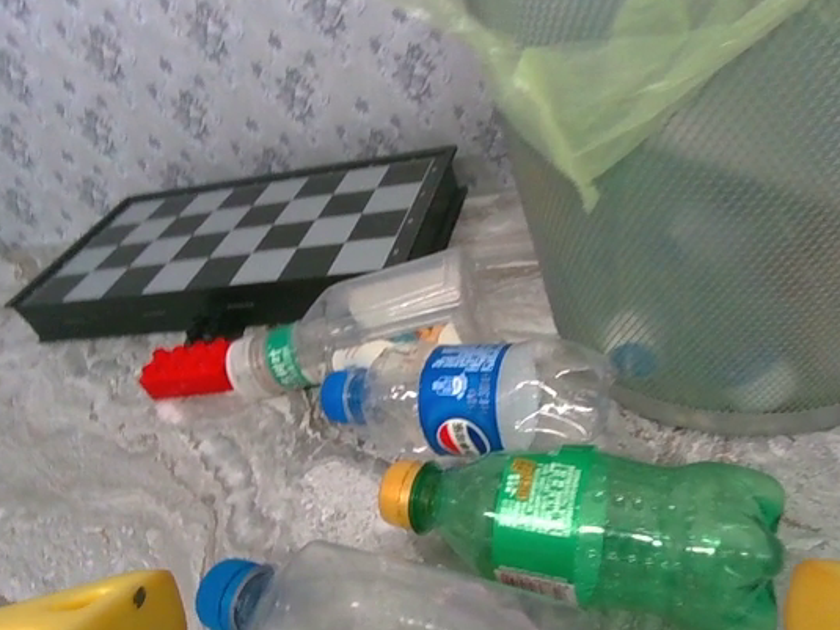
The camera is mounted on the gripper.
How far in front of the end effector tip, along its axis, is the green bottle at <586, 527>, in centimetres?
Projected onto the approach axis, the distance from the fingertips to the green bottle at <586, 527> comes to 10.1 cm.
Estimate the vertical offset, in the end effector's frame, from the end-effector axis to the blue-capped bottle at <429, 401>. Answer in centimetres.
The TCP, moving up or down in the tool frame to center on the blue-capped bottle at <429, 401>, needs to go 6.9 cm down.
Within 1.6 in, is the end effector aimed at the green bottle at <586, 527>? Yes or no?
no
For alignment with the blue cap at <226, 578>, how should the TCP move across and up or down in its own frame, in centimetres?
The in-plane displacement from the gripper axis to the blue cap at <226, 578> amounts to 10.4 cm left and 11.5 cm down.
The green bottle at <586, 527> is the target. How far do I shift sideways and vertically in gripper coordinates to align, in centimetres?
In the gripper's own frame, pointing the fingers straight at the green bottle at <586, 527> calls for a shift of 3.8 cm right and 7.2 cm down.
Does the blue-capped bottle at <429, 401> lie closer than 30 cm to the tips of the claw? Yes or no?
yes
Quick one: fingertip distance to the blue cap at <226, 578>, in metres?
The blue cap at <226, 578> is located 0.196 m from the end effector's fingertips.
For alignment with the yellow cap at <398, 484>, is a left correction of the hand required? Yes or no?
yes
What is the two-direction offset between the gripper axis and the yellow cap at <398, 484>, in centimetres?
Aligning the claw with the yellow cap at <398, 484> in the end effector's frame takes 3.5 cm left and 8.8 cm down.
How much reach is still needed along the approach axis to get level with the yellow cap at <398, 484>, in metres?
The gripper's remaining advance to be level with the yellow cap at <398, 484> is 0.148 m.
